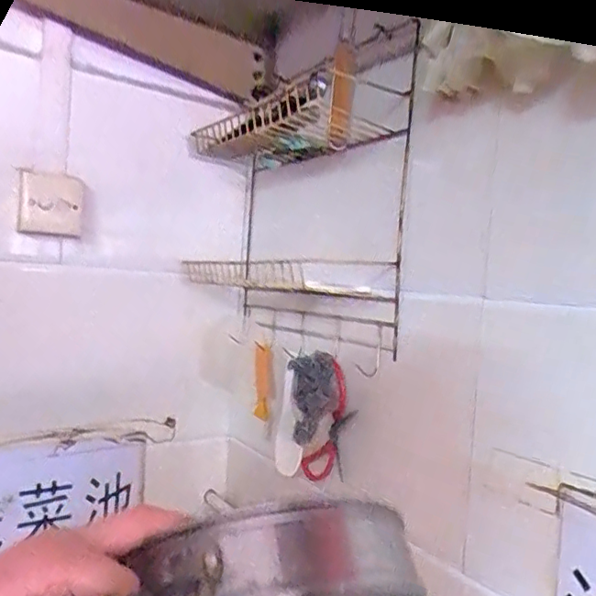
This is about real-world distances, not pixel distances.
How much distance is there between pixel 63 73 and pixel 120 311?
1.414ft

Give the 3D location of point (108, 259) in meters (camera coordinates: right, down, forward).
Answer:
(-0.313, -0.063, 0.928)

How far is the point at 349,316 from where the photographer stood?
77.7cm

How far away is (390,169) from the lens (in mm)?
762

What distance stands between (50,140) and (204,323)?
39.6cm

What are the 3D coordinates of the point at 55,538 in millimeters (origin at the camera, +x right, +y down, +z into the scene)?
(-377, 374, 874)

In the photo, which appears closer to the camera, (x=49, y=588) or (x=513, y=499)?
(x=513, y=499)

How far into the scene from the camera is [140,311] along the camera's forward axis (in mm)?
1084

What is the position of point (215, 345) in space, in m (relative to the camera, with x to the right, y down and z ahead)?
(-0.151, 0.087, 1.032)

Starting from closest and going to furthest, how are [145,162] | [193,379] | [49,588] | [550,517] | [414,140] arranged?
[550,517] < [414,140] < [49,588] < [145,162] < [193,379]

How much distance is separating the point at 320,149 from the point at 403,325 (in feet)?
1.026

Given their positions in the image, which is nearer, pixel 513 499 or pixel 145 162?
pixel 513 499

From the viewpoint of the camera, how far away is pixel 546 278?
0.505 meters

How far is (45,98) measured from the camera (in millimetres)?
904

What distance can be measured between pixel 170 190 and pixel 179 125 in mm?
124

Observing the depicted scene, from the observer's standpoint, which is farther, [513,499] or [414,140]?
[414,140]

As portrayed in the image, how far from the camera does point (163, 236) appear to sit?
3.200 feet

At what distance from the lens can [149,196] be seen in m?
0.973

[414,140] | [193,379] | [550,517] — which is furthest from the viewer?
[193,379]

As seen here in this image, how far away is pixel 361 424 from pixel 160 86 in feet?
2.394

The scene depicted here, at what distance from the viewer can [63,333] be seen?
1.120 m

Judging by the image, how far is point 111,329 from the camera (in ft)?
3.628

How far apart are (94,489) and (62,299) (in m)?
0.387
